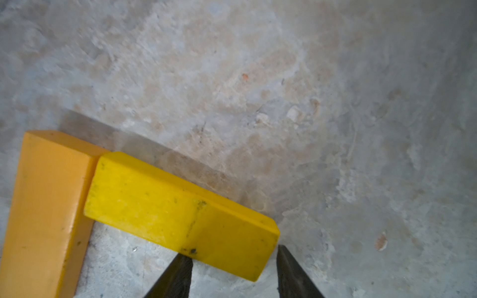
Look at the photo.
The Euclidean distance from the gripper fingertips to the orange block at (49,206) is 9.3 centimetres.
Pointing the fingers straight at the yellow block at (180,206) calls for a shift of 2.4 centimetres left and 3.5 centimetres up.
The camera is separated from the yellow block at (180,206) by 7.7 centimetres.
